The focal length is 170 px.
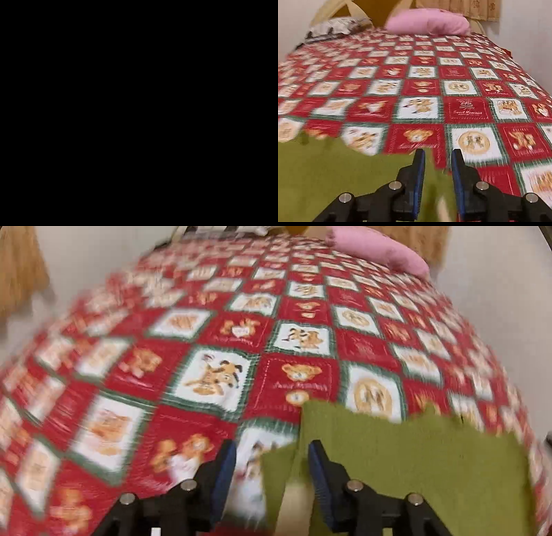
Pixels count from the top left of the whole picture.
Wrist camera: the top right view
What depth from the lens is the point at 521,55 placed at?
54.93 inches

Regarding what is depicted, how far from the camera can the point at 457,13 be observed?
118.3cm

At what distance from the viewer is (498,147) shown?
224 millimetres

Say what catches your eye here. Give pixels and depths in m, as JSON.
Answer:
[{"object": "pink pillow", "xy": [429, 22], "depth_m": 0.865}, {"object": "cloth", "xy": [314, 176], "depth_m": 0.182}]

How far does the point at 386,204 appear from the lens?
0.07 m

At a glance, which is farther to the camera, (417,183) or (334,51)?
(334,51)

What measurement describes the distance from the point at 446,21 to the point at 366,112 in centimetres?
82.3

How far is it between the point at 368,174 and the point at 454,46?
681 millimetres

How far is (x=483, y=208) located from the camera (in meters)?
0.06

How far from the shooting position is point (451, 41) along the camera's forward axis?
797 millimetres

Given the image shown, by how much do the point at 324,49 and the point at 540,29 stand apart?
6.179 ft

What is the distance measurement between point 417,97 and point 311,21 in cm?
167.8

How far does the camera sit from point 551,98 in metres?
0.37

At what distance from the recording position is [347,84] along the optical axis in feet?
1.34

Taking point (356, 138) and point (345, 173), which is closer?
point (345, 173)

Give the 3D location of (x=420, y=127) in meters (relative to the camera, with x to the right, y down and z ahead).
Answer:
(0.009, 0.027, 0.269)

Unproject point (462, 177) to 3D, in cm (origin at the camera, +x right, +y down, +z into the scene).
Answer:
(2.5, 3.7, 8.3)

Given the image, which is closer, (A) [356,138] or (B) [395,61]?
(A) [356,138]
